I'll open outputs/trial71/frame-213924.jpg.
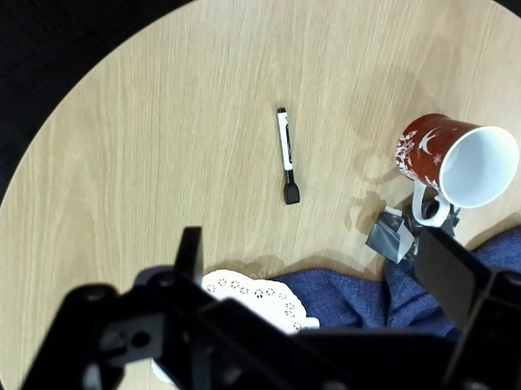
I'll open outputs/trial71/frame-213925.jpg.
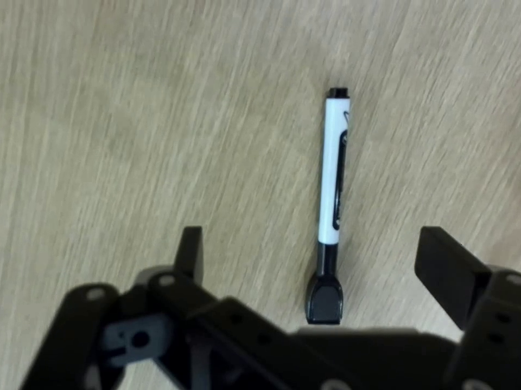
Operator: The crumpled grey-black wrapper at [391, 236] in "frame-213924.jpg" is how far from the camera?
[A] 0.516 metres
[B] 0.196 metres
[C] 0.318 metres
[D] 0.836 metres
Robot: A
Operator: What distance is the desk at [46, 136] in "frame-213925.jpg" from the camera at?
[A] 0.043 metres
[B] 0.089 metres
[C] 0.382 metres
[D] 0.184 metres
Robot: D
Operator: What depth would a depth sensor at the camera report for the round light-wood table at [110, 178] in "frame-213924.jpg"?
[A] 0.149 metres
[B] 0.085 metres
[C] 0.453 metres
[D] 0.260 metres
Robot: C
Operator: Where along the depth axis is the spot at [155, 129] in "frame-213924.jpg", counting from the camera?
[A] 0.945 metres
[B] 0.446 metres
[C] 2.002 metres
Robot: B
